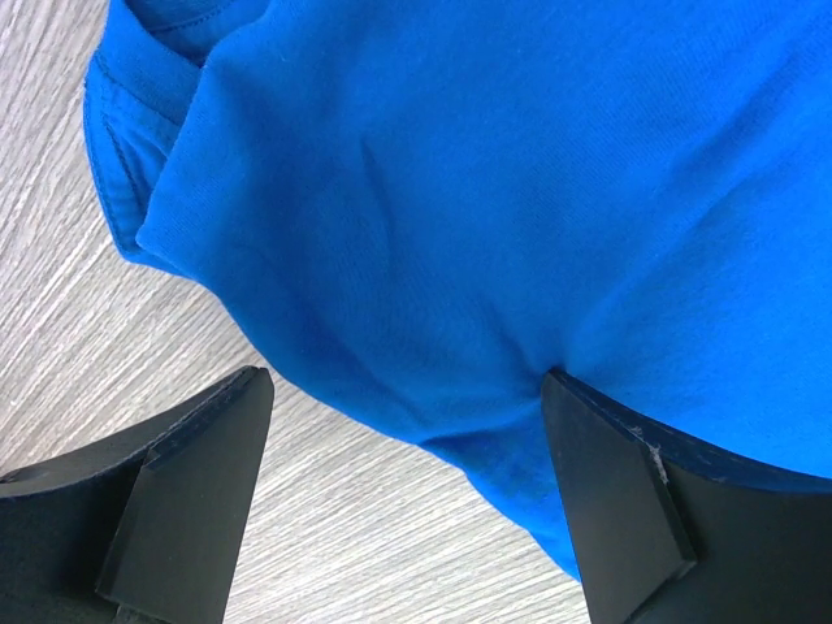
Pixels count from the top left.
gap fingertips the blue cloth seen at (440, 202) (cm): 5
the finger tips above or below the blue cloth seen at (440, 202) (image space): below
